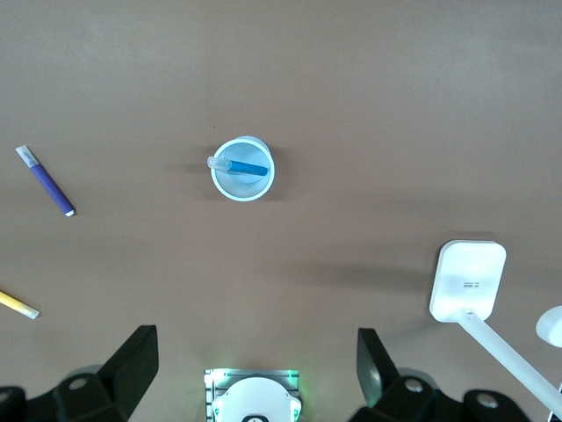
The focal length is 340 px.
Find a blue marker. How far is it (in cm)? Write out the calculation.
Position in the image: (36, 167)
Edges: (21, 147), (72, 215)
Size in the image = √((72 - 21)² + (215 - 147)²) = 85 px
True size ≈ 13.4 cm
Depth = focal length × true size / size in the image = 340 × 13.4 / 85 = 53.6 cm
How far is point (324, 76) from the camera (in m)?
0.535
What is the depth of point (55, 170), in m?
0.570
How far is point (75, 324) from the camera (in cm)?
65.9
